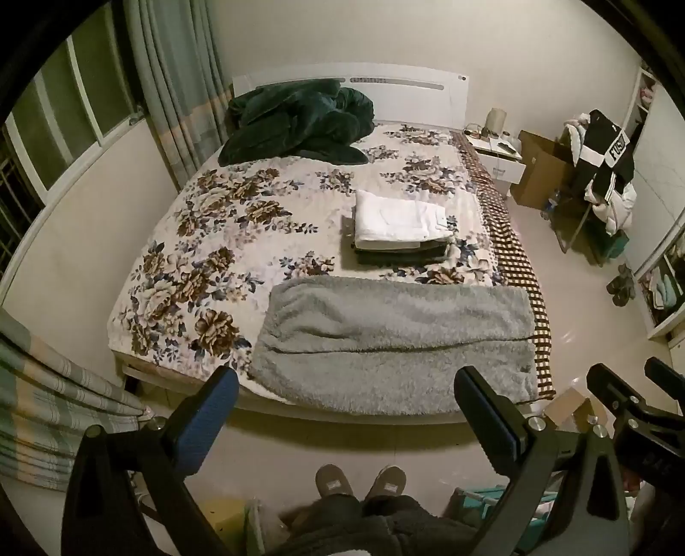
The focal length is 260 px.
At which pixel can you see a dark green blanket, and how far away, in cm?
(296,120), 121.6 cm

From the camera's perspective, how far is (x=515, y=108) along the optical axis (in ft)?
4.792

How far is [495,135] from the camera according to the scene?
1658 millimetres

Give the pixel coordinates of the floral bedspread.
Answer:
(206, 240)

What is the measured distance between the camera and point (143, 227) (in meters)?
1.212

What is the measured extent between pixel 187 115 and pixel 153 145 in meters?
0.321

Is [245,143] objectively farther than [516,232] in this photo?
Yes

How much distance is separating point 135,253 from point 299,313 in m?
1.190

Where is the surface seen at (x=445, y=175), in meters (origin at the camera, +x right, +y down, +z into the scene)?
(0.543, -0.624, 1.246)

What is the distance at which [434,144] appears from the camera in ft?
4.854

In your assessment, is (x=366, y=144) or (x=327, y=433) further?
(x=366, y=144)

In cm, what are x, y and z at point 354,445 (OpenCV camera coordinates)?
(3.9, 66.4, 99.6)

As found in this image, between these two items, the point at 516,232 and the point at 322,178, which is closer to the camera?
the point at 516,232

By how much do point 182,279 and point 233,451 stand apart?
2.588 ft

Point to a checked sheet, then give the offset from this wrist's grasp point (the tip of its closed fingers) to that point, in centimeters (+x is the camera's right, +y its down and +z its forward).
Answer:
(514, 252), offset (70.5, -19.4, 79.4)

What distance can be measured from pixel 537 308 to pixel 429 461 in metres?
0.782

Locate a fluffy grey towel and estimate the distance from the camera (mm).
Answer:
[394,338], 754 mm

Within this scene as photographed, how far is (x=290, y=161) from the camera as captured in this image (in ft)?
4.345

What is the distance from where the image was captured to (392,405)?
674 mm

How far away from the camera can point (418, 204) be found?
0.880 m

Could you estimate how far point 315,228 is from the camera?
1.024 meters
